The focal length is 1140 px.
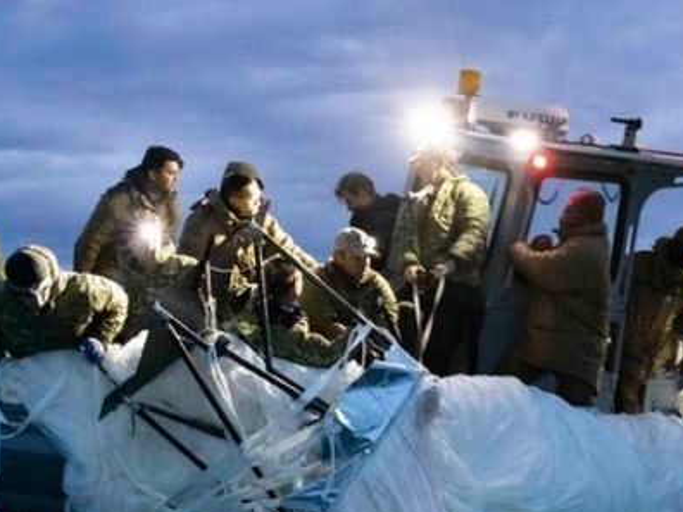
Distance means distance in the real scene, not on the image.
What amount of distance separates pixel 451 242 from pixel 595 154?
1.18 m

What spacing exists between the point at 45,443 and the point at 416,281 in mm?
2647

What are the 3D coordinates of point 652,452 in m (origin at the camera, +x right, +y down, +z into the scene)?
(2.02, 1.28, 7.24)

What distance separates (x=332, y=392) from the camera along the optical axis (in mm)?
6065

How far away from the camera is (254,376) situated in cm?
606

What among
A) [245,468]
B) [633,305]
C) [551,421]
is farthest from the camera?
[633,305]

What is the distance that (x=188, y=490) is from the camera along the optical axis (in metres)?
5.69

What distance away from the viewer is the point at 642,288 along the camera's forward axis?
808 centimetres

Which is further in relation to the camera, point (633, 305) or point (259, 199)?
point (633, 305)

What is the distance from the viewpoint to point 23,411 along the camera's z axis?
5891 mm

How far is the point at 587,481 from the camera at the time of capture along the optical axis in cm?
678

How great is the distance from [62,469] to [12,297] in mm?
918

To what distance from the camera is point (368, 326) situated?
6.22 meters

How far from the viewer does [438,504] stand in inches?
234

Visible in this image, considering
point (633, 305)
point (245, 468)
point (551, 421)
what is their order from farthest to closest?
1. point (633, 305)
2. point (551, 421)
3. point (245, 468)

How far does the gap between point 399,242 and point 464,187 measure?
0.58m

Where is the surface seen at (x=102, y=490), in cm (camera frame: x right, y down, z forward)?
(-120, 118, 575)

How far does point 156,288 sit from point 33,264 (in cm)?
97

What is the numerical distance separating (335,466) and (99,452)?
47.8 inches

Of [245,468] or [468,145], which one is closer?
[245,468]

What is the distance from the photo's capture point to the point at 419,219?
7.61 m

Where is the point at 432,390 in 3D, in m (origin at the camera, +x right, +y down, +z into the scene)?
(0.50, 0.73, 6.14)
